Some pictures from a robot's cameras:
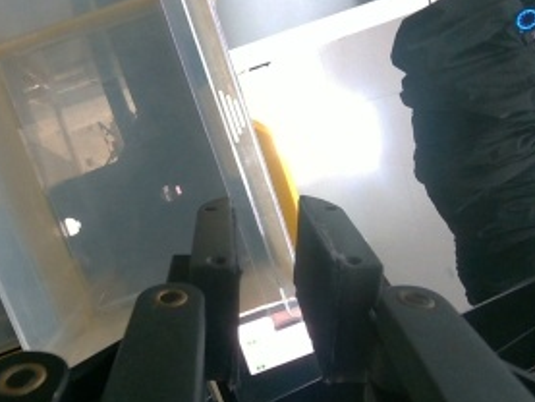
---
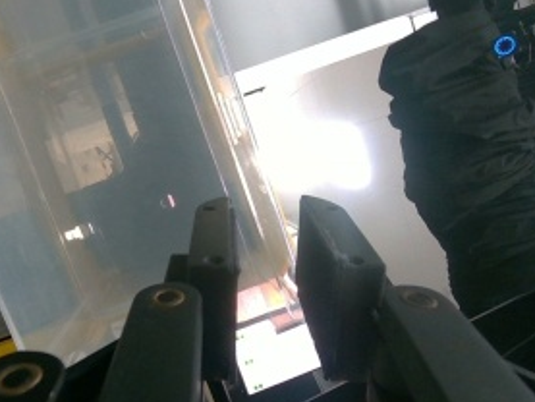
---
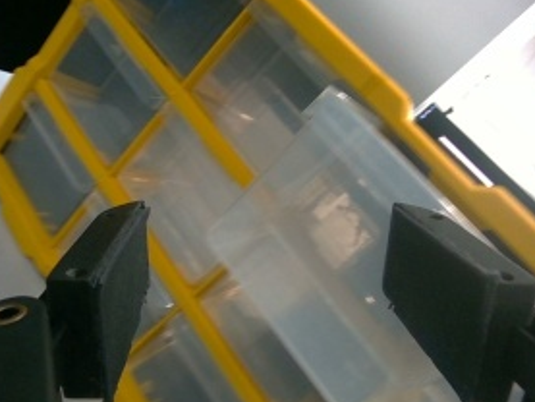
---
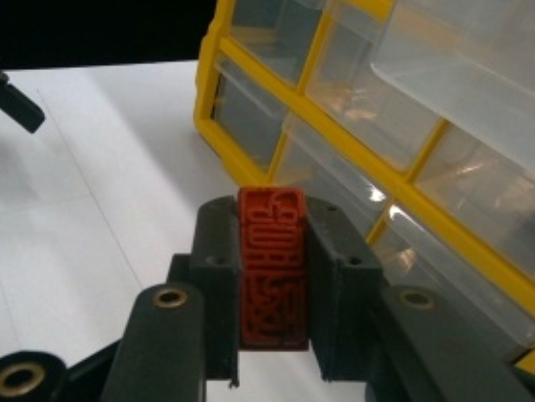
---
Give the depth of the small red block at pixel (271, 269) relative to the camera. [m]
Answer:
The camera is 0.10 meters from the small red block at pixel (271, 269).
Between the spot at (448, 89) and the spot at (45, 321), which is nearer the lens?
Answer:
The spot at (448, 89) is closest.
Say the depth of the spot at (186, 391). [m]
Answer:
Depth: 0.05 meters.
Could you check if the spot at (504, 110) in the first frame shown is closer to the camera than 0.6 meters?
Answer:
No.
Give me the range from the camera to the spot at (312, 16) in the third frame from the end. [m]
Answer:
1.70 meters.
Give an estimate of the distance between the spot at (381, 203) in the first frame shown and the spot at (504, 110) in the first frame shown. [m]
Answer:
Close to 1.17 meters.
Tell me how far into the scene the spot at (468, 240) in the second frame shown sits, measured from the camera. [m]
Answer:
Roughly 1.59 meters.
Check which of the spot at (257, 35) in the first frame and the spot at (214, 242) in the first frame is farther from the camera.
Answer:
That would be the spot at (257, 35) in the first frame.
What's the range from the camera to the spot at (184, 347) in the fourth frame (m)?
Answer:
The depth is 0.06 meters.
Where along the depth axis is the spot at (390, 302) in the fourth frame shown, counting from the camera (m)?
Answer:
Maybe 0.07 meters.
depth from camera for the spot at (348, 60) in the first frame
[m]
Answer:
2.31 meters or so.
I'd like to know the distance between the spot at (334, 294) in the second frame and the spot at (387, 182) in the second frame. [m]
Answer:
About 2.55 meters apart.
